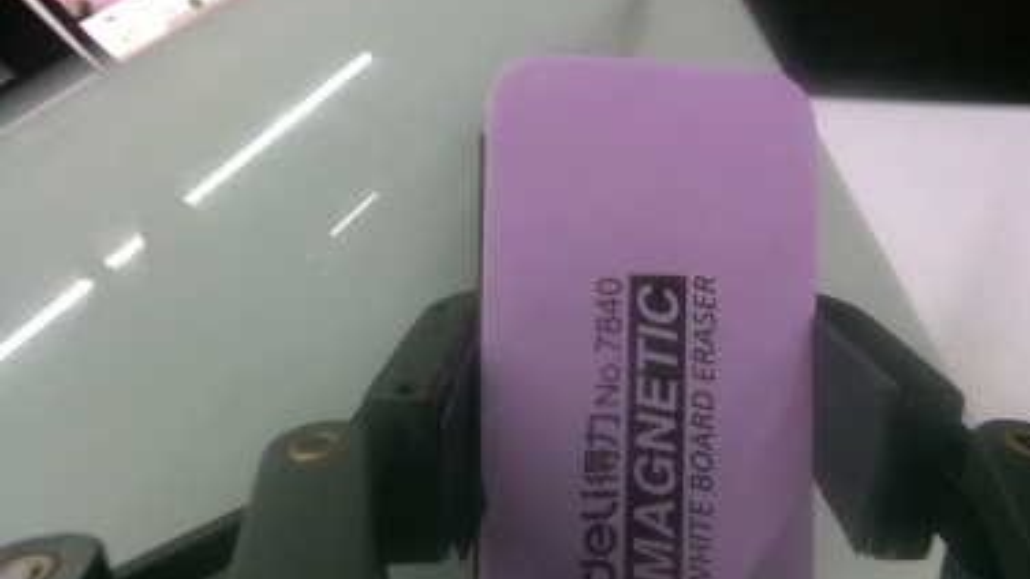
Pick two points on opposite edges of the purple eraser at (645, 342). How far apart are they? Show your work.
Physical span: about 4.6 cm
Edge pixels: (481, 340), (806, 344)
Span in the image = sqrt((806 - 481)^2 + (344 - 340)^2) = 325 px
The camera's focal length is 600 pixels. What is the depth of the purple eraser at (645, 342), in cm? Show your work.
Distance = focal length * physical span / span in the image = 600 * 4.6 / 325 = 8.5 cm
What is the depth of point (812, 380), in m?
0.09
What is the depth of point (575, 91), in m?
0.08
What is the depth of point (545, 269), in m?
0.08
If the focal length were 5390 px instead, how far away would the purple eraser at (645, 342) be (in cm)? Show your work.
Distance = focal length * physical span / span in the image = 5390 * 4.6 / 325 = 76.3 cm
